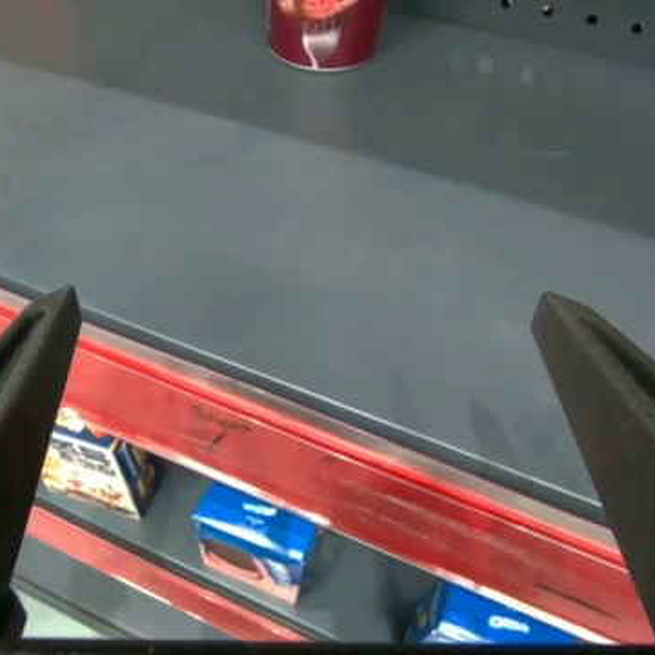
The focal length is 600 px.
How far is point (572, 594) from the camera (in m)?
0.22
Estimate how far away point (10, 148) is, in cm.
30.2
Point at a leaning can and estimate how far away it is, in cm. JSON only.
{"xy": [324, 28], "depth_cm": 33.6}
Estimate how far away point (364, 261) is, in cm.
27.4
